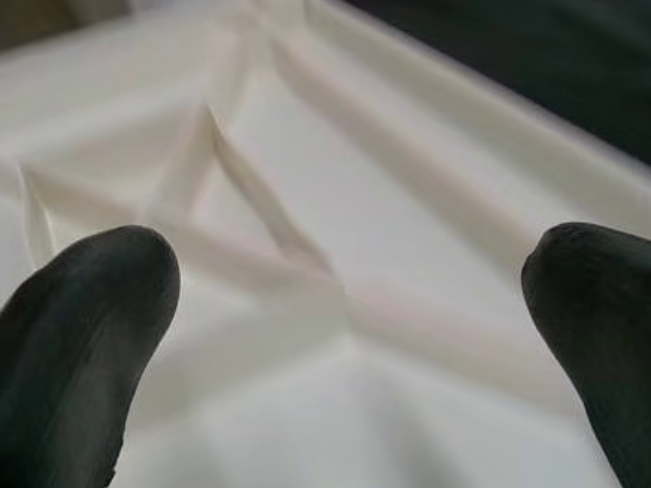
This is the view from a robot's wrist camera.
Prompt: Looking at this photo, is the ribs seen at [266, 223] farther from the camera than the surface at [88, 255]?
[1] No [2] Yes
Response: 2

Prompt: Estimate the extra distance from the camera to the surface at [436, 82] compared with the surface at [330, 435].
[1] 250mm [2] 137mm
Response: 2

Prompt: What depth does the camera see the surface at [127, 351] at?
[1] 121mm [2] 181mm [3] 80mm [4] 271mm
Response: 3

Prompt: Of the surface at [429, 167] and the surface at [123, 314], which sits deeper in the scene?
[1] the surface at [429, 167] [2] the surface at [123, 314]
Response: 1

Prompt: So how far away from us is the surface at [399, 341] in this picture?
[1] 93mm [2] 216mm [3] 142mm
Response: 2

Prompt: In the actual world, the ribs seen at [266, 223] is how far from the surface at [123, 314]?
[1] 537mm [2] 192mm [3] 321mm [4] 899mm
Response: 2

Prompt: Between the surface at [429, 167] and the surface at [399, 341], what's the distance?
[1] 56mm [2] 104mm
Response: 2

